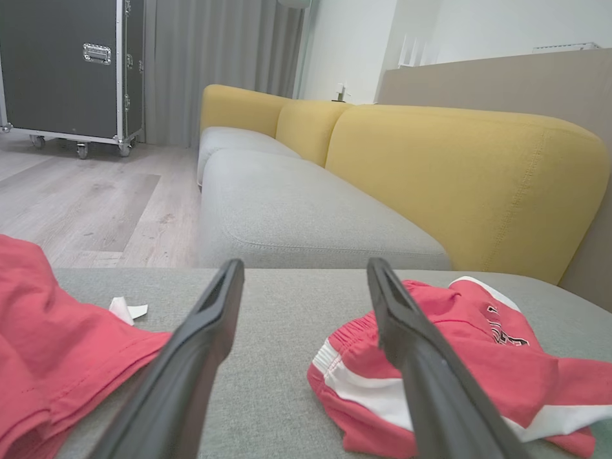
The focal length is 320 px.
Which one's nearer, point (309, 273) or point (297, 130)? point (309, 273)
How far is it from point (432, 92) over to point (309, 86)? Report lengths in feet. 5.8 ft
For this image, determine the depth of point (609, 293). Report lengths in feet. 2.4 ft
